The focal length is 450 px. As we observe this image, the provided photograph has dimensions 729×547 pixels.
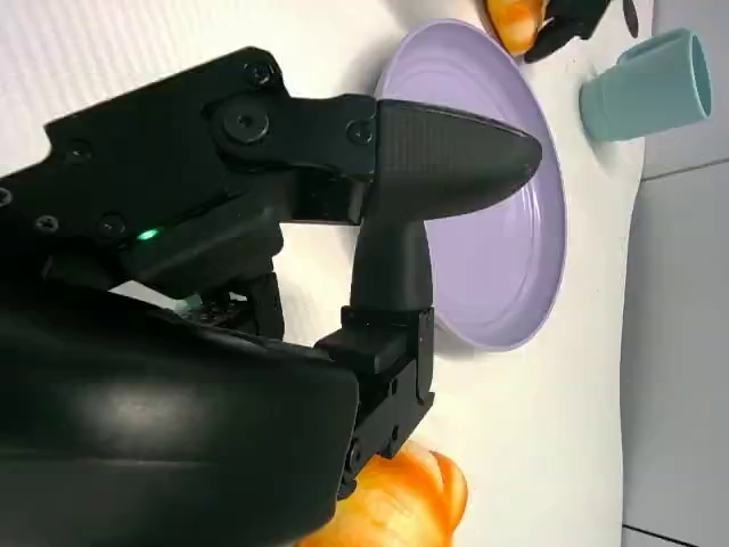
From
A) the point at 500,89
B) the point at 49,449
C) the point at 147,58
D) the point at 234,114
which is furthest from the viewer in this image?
the point at 500,89

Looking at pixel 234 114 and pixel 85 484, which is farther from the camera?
pixel 234 114

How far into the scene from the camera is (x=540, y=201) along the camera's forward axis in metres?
0.358

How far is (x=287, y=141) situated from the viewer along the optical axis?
0.240 ft

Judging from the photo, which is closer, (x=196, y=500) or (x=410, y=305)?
(x=196, y=500)

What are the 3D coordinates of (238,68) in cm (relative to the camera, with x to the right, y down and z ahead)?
(-2.1, -3.4, 7.4)

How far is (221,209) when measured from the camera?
71 mm

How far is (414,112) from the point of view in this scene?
79mm

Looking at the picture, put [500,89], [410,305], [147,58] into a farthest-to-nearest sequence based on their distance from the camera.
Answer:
[500,89], [147,58], [410,305]

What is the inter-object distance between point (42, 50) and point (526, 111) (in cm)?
30.6

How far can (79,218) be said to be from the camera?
66 millimetres

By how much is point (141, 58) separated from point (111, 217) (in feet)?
0.463

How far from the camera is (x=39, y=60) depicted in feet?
0.499

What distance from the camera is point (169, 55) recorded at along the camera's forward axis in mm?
182

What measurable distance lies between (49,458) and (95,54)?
6.60 inches

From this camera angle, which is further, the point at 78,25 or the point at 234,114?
the point at 78,25

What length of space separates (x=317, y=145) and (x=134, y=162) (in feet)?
0.093

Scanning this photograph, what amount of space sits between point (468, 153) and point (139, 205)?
0.058 meters

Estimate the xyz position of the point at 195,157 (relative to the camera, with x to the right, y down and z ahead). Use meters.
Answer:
(-0.027, -0.018, 0.070)

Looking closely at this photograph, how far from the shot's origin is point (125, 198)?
68 millimetres

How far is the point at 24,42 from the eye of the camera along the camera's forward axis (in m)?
0.150

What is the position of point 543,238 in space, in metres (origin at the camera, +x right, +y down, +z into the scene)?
(0.142, -0.026, 0.352)
